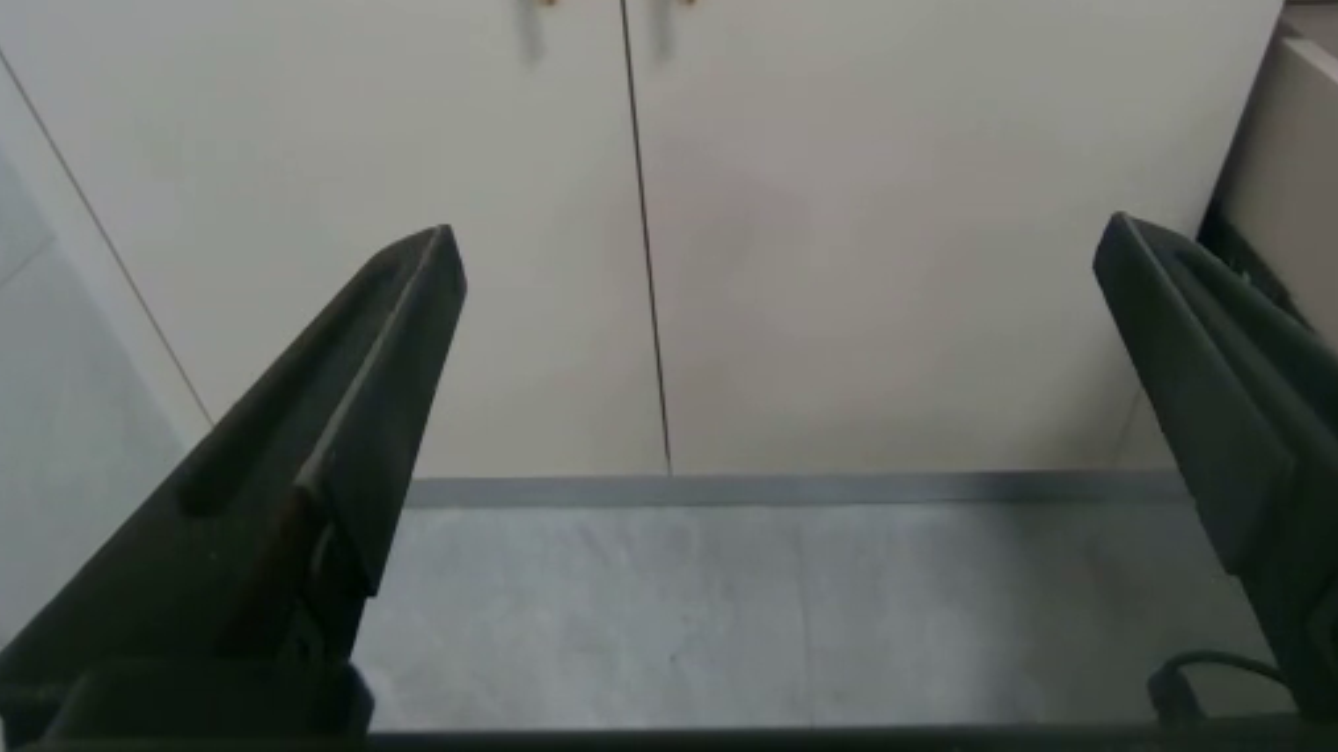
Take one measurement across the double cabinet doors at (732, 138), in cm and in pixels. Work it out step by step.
Real span: about 78.0 cm
Endpoints: (54, 138), (1231, 138)
Apparent span = 1231 - 54 = 1177 px
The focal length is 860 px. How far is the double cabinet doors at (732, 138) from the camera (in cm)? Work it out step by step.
Depth = focal length * real span / apparent span = 860 * 78.0 / 1177 = 57.0 cm
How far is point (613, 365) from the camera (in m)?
0.686
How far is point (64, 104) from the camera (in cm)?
54.4
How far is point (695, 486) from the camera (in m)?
0.845
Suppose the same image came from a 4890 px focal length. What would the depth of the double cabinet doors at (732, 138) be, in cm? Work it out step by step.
Depth = focal length * real span / apparent span = 4890 * 78.0 / 1177 = 324.1 cm
